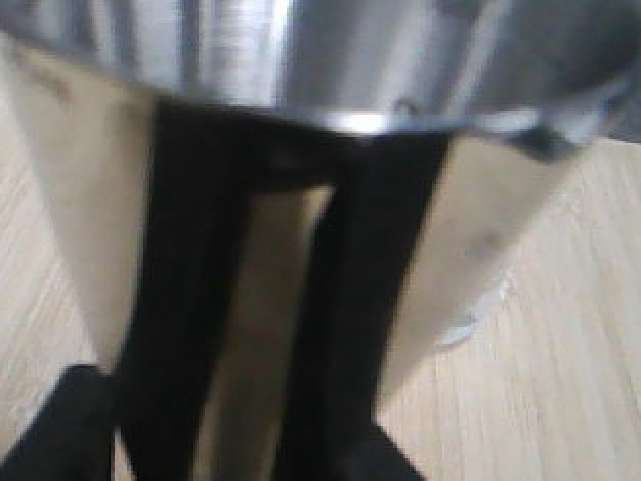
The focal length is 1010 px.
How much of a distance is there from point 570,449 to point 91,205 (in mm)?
162

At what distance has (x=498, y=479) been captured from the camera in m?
0.19

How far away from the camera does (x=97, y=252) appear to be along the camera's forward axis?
6.0cm

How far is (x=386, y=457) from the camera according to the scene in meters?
0.10

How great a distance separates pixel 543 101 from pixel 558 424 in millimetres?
132

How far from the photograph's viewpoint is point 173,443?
0.240 ft

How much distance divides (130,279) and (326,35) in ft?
0.14

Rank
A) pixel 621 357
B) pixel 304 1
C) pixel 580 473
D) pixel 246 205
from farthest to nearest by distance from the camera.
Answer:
pixel 621 357 > pixel 580 473 > pixel 304 1 > pixel 246 205

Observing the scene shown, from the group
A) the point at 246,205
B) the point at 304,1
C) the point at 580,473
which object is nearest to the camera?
the point at 246,205

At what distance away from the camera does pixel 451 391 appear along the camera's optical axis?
20.7 cm

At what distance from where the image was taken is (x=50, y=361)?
19.0 centimetres

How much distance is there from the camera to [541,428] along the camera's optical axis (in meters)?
0.20

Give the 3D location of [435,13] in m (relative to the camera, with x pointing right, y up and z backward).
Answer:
(0.010, 0.021, -0.092)

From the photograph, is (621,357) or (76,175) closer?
(76,175)

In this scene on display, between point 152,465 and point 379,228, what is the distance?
0.114ft

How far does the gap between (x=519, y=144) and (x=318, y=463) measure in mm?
38

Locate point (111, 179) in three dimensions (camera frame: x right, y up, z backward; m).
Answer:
(-0.011, 0.003, -0.053)

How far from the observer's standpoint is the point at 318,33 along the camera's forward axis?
96 millimetres

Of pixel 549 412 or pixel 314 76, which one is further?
pixel 549 412

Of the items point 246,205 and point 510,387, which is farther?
point 510,387

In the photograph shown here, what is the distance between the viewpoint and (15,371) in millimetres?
186

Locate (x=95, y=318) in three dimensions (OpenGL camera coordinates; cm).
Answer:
(-1.5, -0.5, -6.9)

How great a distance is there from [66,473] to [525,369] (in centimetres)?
14.4
